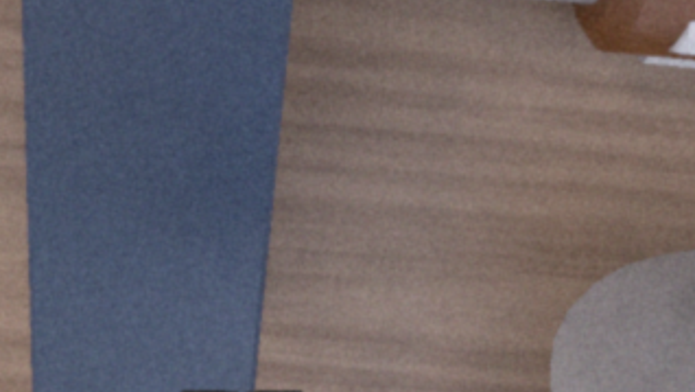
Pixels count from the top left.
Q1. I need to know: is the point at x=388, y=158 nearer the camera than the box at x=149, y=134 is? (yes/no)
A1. no

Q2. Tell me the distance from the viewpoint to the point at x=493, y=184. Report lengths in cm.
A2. 14.7 cm

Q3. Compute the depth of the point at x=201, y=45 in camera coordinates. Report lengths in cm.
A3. 9.8 cm

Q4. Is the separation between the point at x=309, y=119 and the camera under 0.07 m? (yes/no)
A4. no

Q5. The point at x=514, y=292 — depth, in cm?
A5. 15.6 cm

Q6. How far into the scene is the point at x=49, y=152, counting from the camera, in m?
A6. 0.102 m

